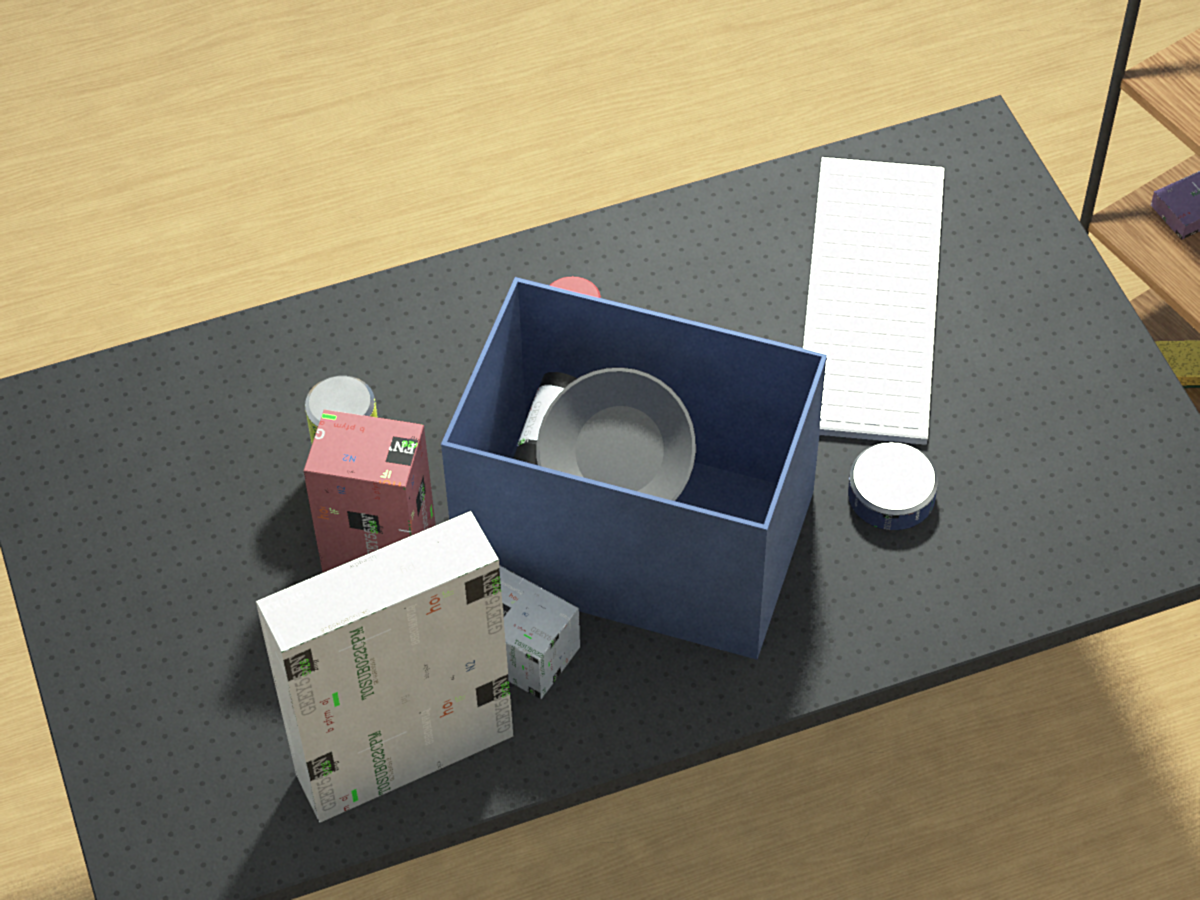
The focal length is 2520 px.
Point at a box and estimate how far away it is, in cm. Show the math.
Location: (366, 485)
Edges: (308, 492), (429, 478)
Size in pixels = √((429 - 308)² + (492 - 478)²) = 122 px
Actual size ≈ 11.5 cm
Depth = focal length · actual size / size in pixels = 2520 · 11.5 / 122 = 237.5 cm
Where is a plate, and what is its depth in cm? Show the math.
Location: (620, 433)
Edges: (548, 407), (694, 445)
Size in pixels = √((694 - 548)² + (445 - 407)²) = 151 px
Actual size ≈ 14.1 cm
Depth = focal length · actual size / size in pixels = 2520 · 14.1 / 151 = 235.3 cm
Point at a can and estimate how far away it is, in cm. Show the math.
Location: (892, 486)
Edges: (849, 479), (935, 493)
Size in pixels = √((935 - 849)² + (493 - 479)²) = 87 px
Actual size ≈ 8.4 cm
Depth = focal length · actual size / size in pixels = 2520 · 8.4 / 87 = 243.3 cm
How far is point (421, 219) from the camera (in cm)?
369.1
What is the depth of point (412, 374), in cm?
255.7
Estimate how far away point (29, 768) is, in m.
3.17
